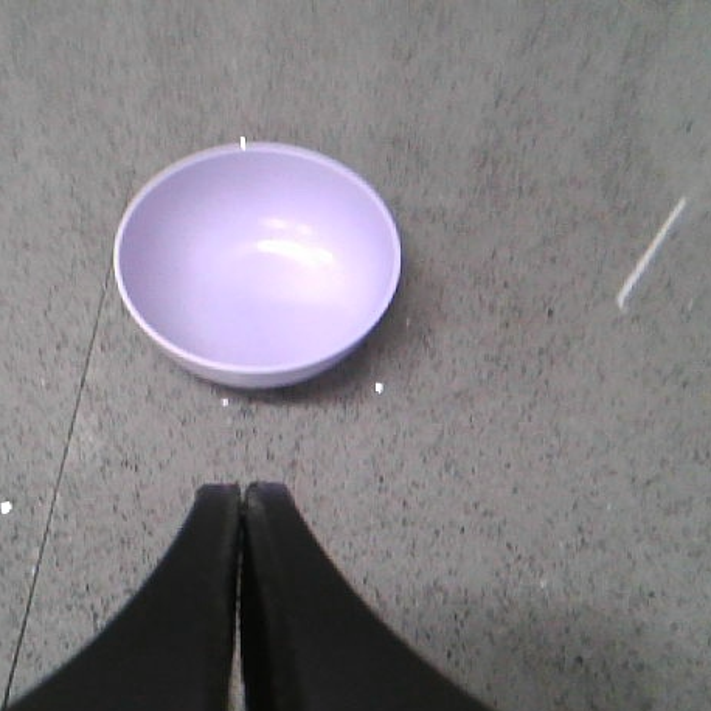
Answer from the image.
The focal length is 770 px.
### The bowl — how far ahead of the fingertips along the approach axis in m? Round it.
0.30 m or so.

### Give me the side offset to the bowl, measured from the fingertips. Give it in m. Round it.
Around 0.01 m to the right.

